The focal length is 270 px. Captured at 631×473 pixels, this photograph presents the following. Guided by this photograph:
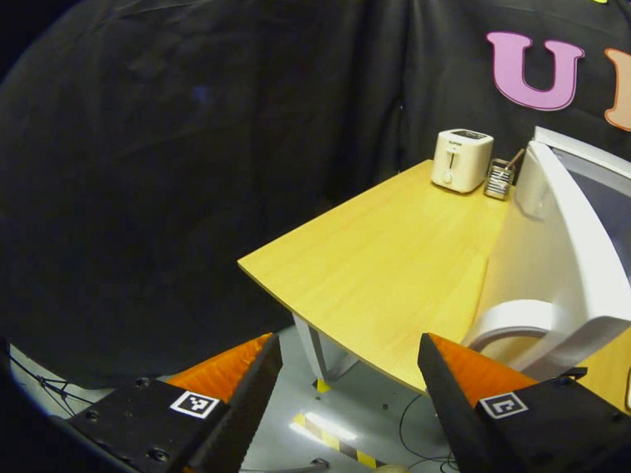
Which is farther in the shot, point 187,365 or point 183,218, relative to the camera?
point 187,365

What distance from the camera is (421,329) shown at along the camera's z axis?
11.99 inches

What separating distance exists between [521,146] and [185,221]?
967 mm

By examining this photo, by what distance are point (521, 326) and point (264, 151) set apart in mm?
604

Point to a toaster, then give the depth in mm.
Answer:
[461,161], 559 mm

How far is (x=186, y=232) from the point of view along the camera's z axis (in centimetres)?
55.8

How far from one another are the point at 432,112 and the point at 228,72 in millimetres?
700

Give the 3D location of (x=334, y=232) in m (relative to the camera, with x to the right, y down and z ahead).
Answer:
(0.035, -0.008, 0.493)

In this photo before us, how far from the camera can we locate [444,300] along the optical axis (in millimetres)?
340

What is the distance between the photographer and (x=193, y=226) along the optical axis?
0.563m

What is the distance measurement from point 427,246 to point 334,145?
1.430ft

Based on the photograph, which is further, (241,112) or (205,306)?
(205,306)

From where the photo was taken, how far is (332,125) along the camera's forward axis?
0.664m

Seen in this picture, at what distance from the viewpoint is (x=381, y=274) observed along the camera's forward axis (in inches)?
15.59

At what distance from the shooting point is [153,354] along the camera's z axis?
0.652 metres

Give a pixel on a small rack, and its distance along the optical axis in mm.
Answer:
(500, 178), 568 mm

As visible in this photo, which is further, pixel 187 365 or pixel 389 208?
pixel 187 365

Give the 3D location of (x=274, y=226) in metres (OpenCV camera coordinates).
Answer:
(-0.111, -0.031, 0.710)

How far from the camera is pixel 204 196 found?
545 mm
